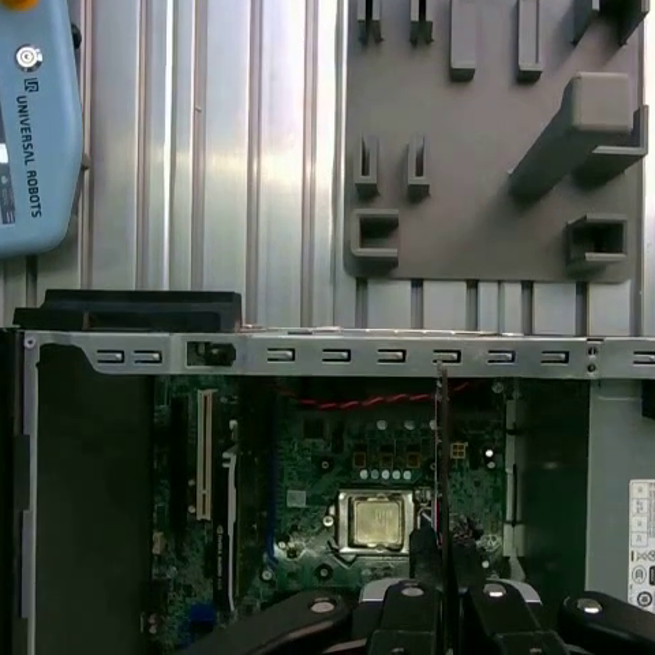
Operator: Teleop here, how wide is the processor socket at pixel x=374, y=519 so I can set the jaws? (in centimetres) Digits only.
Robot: 5.1
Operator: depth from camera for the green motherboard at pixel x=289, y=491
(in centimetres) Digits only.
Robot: 37.1
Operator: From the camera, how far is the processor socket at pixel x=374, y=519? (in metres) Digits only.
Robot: 0.367
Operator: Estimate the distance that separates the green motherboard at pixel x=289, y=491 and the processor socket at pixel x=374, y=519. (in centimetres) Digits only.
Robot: 6.1
